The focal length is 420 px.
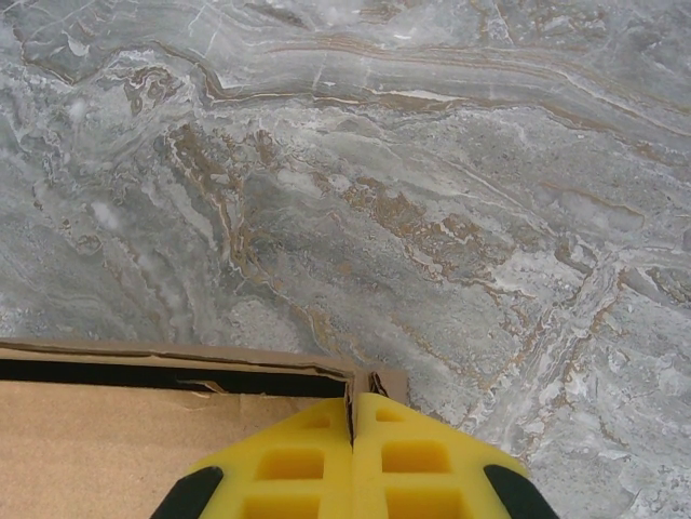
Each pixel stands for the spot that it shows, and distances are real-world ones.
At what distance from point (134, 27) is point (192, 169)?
0.17m

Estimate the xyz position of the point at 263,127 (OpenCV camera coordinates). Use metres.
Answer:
(-0.066, -0.105, 0.333)

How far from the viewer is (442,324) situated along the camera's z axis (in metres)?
0.27

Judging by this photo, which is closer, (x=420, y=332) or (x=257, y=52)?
(x=420, y=332)

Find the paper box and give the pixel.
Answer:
[130, 433]

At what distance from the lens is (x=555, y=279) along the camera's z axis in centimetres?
26.9

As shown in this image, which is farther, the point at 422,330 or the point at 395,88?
the point at 395,88

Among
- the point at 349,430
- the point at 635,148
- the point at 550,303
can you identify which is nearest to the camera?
the point at 349,430

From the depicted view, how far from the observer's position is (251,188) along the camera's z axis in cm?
31.9

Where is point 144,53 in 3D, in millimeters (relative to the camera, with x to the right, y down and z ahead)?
(-181, -184, 373)

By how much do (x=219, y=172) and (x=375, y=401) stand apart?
27.9 centimetres

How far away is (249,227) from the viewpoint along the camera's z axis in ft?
1.02

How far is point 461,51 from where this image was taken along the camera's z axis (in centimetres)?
32.7

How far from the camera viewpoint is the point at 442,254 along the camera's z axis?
0.28 meters

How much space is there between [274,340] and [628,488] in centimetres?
22.4

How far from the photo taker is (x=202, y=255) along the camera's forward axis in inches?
12.16

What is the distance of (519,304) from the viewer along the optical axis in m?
0.27

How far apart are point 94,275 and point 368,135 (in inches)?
9.16
